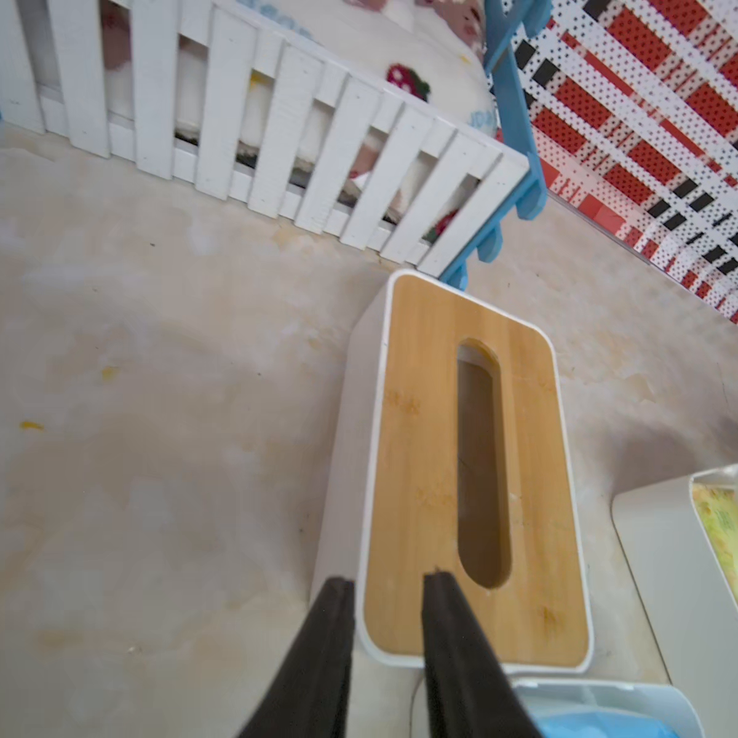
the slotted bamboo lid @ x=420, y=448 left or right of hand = Right.
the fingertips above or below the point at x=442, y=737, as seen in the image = Above.
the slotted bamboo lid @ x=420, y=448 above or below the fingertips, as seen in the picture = Above.
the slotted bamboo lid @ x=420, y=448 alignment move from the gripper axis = Right by 2 cm, down by 3 cm.
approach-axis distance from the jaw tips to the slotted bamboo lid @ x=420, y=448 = 9 cm.
